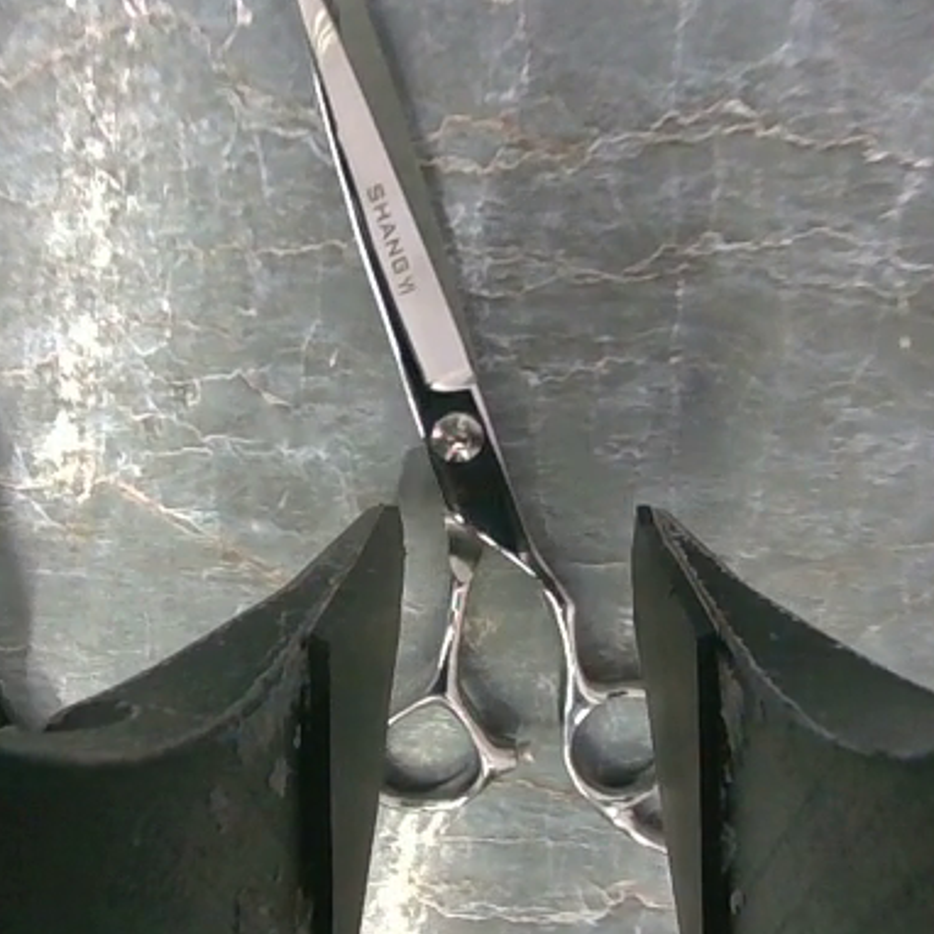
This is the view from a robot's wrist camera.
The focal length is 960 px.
The pocketed scissors - right of the hand or not?
=> No.
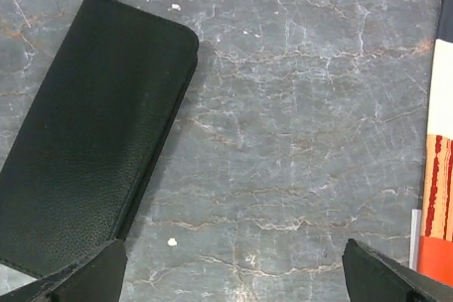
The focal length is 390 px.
The black rectangular fabric pouch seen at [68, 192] - right of the hand or not?
=> No.
